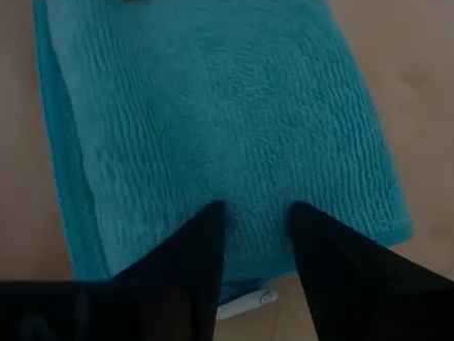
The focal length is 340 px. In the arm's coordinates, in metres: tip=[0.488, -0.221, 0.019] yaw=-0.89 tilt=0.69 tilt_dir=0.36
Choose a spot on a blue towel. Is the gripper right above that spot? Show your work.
Blue towel: at (209, 106)
Spot straight below the gripper: (262, 219)
Offset right in the picture ≈ -0.019 m
Offset up in the picture ≈ 0.036 m
Picture right, in the arm's axes = (cos(yaw), sin(yaw)) = (cos(-0.89), sin(-0.89)) = (0.629, -0.777)
Picture up, in the arm's axes = (-sin(yaw), cos(yaw)) = (0.777, 0.629)
Move = offset right × picture right + offset up × picture up = -0.019 × (0.629, -0.777) + 0.036 × (0.777, 0.629) = (0.016, 0.037) m
Goal = tip + move = (0.488, -0.221) + (0.016, 0.037) = (0.504, -0.184) m
Distance to move = √(0.016² + 0.037²) = 0.040 m
Lined up (within 0.02 m)? 0.040 ≥ 0.02, so no
